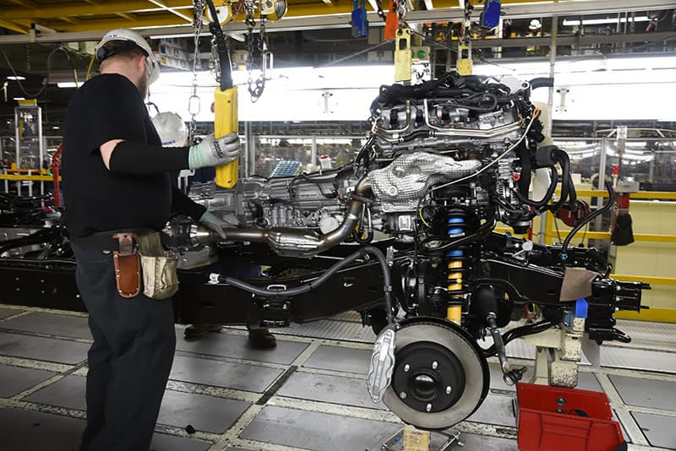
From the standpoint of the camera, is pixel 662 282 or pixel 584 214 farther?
pixel 662 282

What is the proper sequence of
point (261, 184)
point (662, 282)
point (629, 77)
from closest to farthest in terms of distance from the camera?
1. point (261, 184)
2. point (662, 282)
3. point (629, 77)

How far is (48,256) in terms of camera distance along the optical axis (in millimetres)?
3939

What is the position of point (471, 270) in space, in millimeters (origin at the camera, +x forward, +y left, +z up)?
(2520, -649, -220)

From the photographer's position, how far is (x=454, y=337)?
212cm

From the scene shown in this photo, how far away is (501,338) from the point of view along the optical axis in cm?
232

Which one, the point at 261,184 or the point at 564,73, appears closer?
the point at 261,184

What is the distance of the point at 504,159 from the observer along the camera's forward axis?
2.45 meters

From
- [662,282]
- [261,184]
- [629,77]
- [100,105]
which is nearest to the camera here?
[100,105]

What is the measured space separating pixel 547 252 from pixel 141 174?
2372mm

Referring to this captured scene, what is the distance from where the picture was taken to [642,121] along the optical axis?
856cm

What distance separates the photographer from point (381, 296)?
2512 mm

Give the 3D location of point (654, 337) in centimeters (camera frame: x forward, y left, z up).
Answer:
(432, -264, -93)

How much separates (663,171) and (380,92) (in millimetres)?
6916

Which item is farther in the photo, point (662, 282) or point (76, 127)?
point (662, 282)

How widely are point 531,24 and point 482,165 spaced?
503 cm

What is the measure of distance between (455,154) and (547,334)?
1160 millimetres

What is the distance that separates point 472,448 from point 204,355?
212 centimetres

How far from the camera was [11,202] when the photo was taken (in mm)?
4773

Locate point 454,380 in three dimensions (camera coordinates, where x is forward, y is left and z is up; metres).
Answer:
(2.11, -0.47, -0.63)

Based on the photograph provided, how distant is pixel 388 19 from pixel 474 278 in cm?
149

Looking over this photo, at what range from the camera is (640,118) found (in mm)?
7586

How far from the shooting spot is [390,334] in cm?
210
